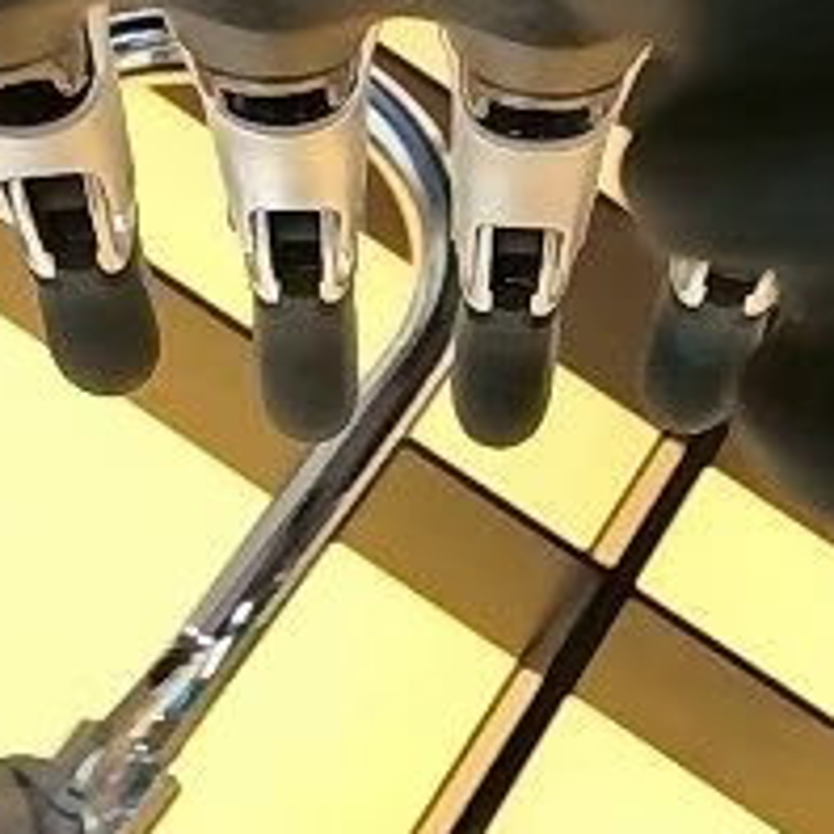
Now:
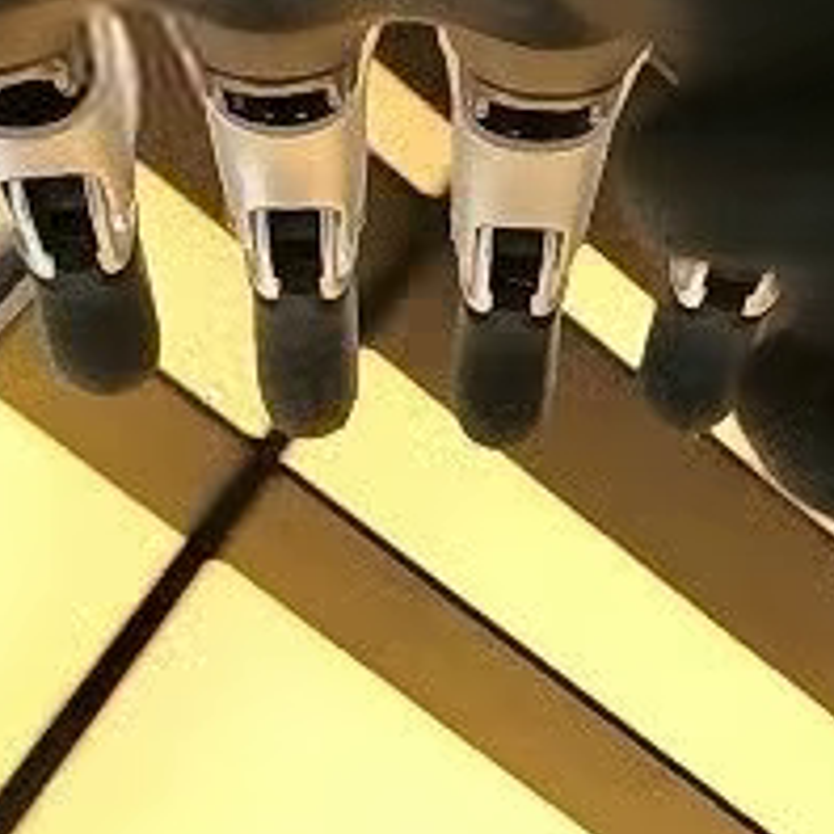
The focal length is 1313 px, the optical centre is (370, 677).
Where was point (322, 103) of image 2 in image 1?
on the gripper
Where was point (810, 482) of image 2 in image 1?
on the gripper
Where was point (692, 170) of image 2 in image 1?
on the gripper
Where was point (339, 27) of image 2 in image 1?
on the gripper
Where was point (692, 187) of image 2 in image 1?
on the gripper
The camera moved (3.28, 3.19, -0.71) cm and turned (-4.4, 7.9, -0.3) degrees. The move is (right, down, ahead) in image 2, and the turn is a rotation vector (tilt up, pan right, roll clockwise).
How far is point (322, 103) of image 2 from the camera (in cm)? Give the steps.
In image 1: it moves with the camera, so can't triangulate
Depth by eye ~ 14.9 cm
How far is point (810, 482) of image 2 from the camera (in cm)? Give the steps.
In image 1: it moves with the camera, so can't triangulate
Depth by eye ~ 6.7 cm
